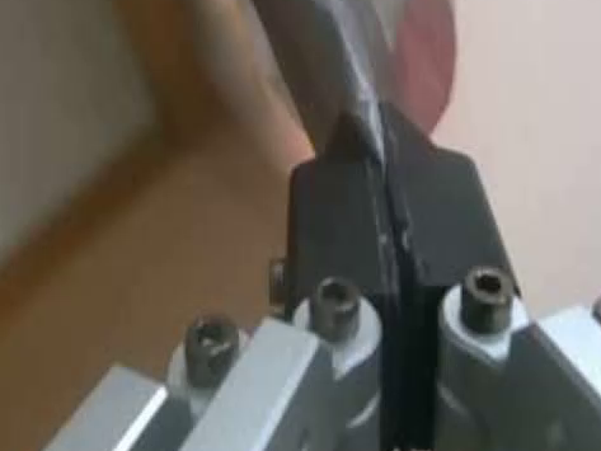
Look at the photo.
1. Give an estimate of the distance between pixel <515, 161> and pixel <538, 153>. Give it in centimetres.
about 1.7cm
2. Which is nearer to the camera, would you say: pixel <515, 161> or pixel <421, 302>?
pixel <421, 302>
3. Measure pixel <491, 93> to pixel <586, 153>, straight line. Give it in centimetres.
about 7.5cm
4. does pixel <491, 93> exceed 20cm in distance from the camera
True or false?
true
